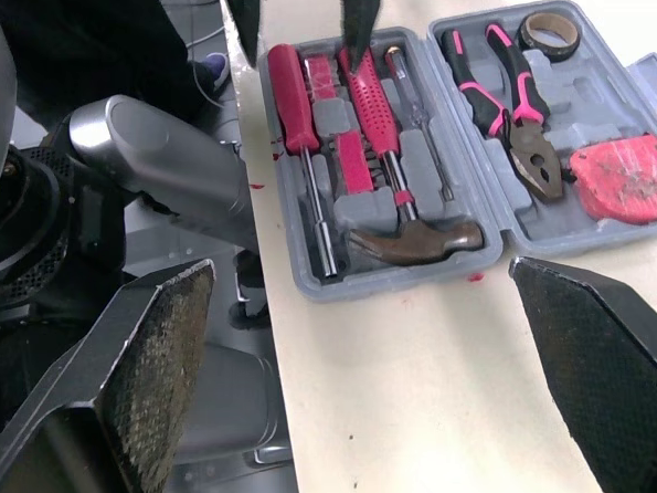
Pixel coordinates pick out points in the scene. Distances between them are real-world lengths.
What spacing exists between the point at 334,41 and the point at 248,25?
109 mm

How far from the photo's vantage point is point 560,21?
1.036ft

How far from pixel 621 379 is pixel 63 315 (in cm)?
33.3

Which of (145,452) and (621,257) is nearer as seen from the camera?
(145,452)

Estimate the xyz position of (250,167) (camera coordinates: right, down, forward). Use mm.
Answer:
(-54, -55, 299)

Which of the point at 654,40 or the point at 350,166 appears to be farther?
the point at 654,40

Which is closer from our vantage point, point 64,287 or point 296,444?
point 296,444

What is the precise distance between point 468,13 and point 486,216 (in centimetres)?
17.1

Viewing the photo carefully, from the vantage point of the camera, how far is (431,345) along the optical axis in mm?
237

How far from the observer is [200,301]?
9.2 centimetres

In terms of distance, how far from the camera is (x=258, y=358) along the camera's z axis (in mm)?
416

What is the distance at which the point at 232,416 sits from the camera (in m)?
0.357

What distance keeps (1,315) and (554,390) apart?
32.5 centimetres

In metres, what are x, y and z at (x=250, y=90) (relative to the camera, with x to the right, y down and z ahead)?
(-0.060, -0.120, 0.330)

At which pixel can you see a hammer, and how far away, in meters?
[378, 129], 0.280 meters

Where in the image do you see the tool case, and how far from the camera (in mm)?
(387, 280), 238 mm

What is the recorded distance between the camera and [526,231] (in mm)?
250

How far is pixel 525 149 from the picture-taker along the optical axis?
0.269 m

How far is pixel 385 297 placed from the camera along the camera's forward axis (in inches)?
9.79
